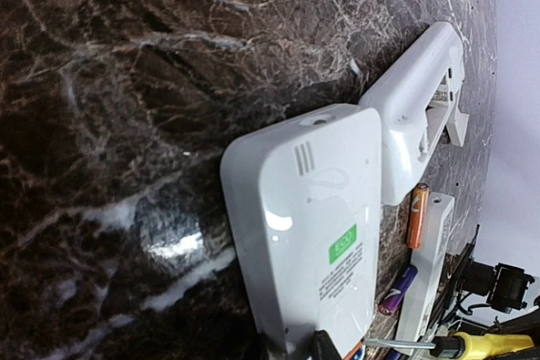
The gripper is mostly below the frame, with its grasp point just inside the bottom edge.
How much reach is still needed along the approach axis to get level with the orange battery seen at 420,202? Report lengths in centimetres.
Around 9.7 cm forward.
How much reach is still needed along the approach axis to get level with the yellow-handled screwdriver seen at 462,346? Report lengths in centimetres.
Around 2.7 cm forward.
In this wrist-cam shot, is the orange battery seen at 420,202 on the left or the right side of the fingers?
Right.
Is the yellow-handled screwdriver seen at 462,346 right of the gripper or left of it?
Going by the photo, right.
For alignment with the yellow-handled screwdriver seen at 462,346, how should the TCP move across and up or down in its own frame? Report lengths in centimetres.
It's 9.8 cm right and 5.6 cm down.
